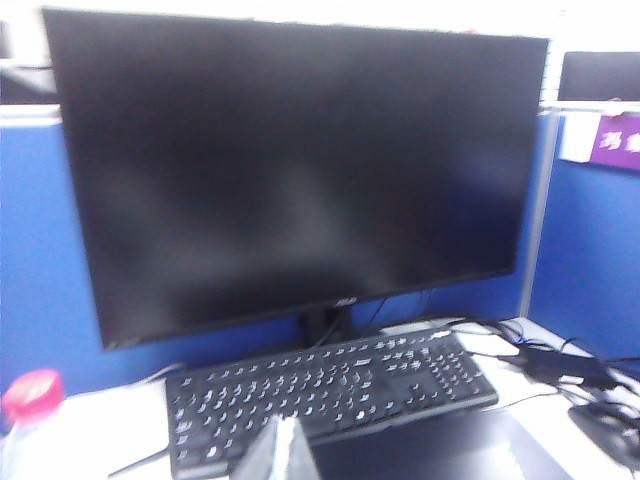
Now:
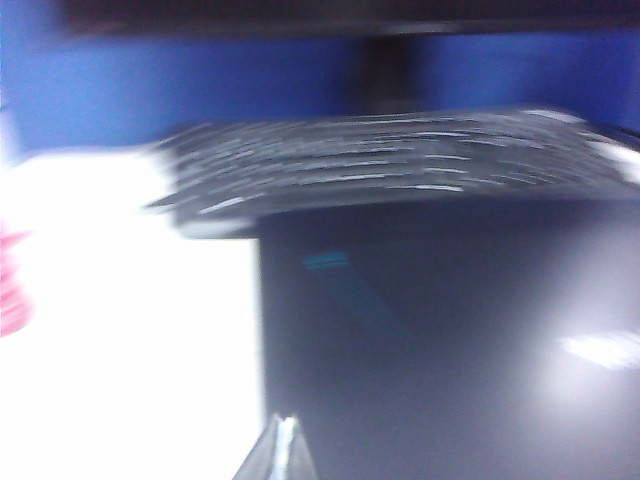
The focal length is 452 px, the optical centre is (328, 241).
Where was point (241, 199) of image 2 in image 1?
[218, 448]
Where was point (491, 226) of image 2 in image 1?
[382, 456]
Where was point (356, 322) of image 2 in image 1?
out of view
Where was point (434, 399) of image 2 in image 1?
out of view
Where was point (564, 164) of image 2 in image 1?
[436, 379]
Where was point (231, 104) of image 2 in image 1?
[203, 342]
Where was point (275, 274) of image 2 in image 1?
out of view
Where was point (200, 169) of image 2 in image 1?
[188, 424]
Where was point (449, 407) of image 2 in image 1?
out of view
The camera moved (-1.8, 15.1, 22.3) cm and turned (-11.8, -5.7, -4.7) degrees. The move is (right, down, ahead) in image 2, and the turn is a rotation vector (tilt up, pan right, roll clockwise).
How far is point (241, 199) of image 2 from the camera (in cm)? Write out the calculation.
Match in image 1: (218, 448)
Lens distortion: small
Corrected for the turn = (218, 448) rotated by (11.8, 5.7, 4.7) degrees = (259, 334)
Disparity in y = 334 - 199 = 135 px
Pixels from centre = 334 - 241 = 93 px
Depth = (focal length * move down - pixels from centre * move ahead) / disparity = (452 * 15.1 - 93 * 22.3) / 135 = (6825.2 - 2073.9) / 135 = 4751.3 / 135 = 35.2 cm
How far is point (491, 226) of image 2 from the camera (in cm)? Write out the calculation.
Match in image 1: (382, 456)
Lens distortion: small
Corrected for the turn = (382, 456) rotated by (11.8, 5.7, 4.7) degrees = (410, 358)
Disparity in y = 358 - 226 = 132 px
Pixels from centre = 358 - 241 = 117 px
Depth = (focal length * move down - pixels from centre * move ahead) / disparity = (452 * 15.1 - 117 * 22.3) / 132 = (6825.2 - 2609.1) / 132 = 4216.1 / 132 = 31.9 cm
